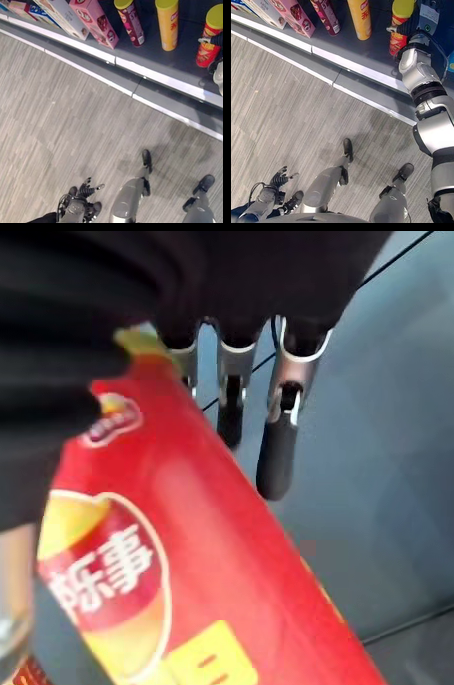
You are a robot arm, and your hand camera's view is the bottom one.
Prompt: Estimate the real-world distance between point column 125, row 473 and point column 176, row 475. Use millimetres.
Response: 12 millimetres

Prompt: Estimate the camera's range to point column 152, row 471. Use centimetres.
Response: 7.1 centimetres

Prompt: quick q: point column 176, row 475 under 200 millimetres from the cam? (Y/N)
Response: Y

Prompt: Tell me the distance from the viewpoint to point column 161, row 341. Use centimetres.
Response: 9.5 centimetres

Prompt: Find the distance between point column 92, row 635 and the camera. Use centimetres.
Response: 6.7 centimetres

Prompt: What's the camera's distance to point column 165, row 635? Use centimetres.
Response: 6.5 centimetres

